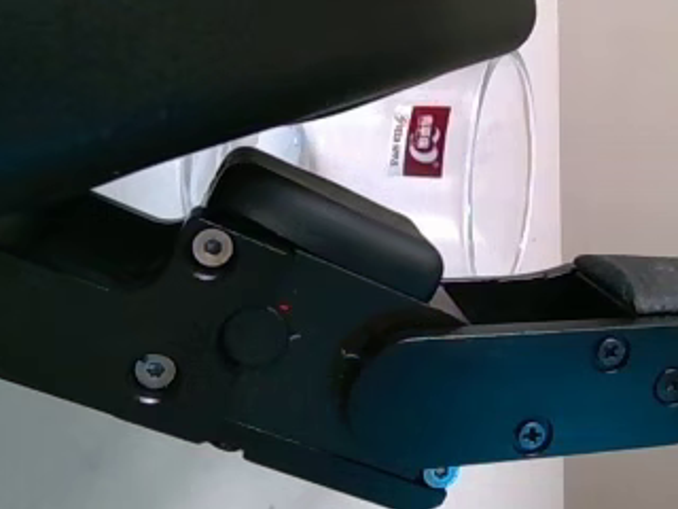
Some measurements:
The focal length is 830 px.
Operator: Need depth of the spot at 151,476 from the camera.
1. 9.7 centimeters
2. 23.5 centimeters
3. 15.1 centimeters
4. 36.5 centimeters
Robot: 2
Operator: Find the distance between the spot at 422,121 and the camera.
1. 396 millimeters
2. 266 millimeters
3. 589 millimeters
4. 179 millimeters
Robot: 2
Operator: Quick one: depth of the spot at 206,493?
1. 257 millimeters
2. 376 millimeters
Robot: 1
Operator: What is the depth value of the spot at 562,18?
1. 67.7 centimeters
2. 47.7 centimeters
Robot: 1
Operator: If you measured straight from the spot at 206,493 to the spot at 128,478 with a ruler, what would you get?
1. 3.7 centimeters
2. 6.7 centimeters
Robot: 1
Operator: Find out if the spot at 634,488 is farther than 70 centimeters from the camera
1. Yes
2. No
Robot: 1
